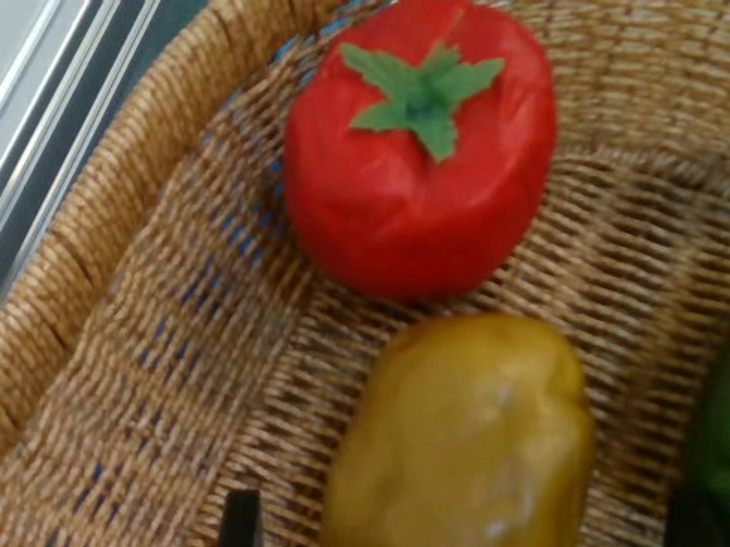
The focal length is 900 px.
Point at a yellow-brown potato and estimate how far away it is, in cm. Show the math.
Position in the image: (461, 478)
Edges: (331, 465), (582, 511)
Apparent size = sqrt((582 - 331)**2 + (511 - 465)**2) = 255 px
Actual size ~ 5.6 cm
Depth = focal length * actual size / apparent size = 900 * 5.6 / 255 = 19.8 cm
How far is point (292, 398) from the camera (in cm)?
26.4
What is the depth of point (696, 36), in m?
0.263
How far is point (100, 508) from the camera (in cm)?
24.2
